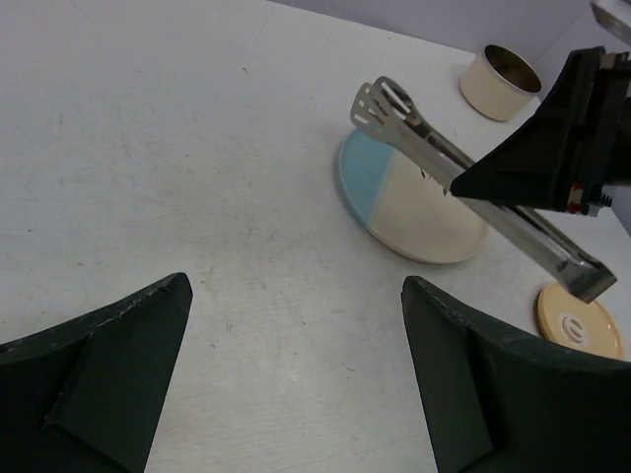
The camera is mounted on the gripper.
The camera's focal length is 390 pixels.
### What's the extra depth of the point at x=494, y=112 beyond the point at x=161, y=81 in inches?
approx. 7.8 inches

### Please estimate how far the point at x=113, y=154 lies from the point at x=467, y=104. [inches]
approx. 21.4 inches

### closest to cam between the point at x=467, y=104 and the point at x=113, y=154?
the point at x=113, y=154

